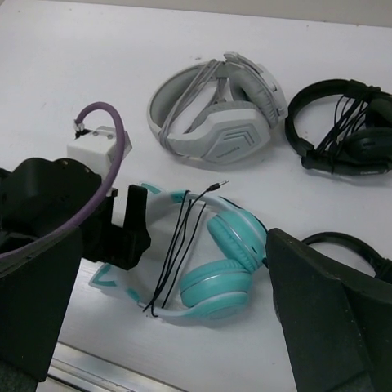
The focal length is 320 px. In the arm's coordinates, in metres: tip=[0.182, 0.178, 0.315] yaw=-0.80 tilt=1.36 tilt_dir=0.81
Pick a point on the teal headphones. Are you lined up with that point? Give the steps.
Teal headphones: at (223, 262)
Where the gripper would land if lowered vertically: (217, 309)
Error right in the image ≈ 0.010 m
Error up in the image ≈ 0.052 m
Image right, in the arm's axes = (cos(yaw), sin(yaw)) = (cos(-0.80), sin(-0.80)) = (0.697, -0.717)
Image up, in the arm's axes = (-sin(yaw), cos(yaw)) = (0.717, 0.697)
Move = error right * image right + error up * image up = 0.010 * (0.697, -0.717) + 0.052 * (0.717, 0.697) = (0.044, 0.029) m
Goal = tip + move = (0.182, 0.178) + (0.044, 0.029) = (0.226, 0.207) m
Distance to move = sqrt(0.044^2 + 0.029^2) = 0.053 m
Lined up (within 0.02 m)? 0.053 >= 0.02, so no
